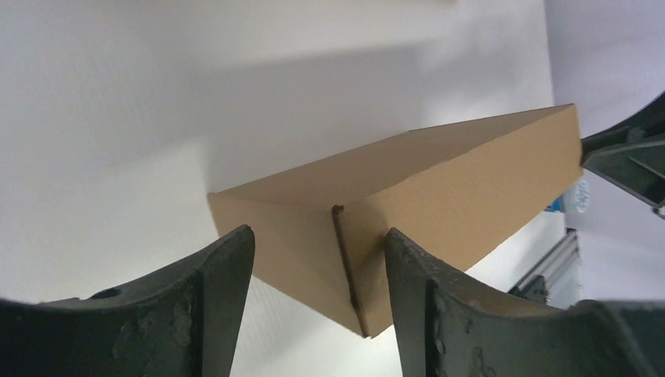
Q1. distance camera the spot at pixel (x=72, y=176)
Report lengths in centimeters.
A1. Approximately 22.4 centimeters.

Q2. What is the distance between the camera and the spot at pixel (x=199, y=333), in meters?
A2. 0.088 meters.

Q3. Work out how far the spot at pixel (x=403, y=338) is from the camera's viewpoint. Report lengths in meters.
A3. I'd say 0.108 meters.

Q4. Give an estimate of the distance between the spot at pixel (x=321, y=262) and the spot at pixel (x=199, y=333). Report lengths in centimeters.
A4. Roughly 6.8 centimeters in a straight line.

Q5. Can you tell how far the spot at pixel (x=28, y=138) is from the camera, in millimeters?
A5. Approximately 211 millimeters.

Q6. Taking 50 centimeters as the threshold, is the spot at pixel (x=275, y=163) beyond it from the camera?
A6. no

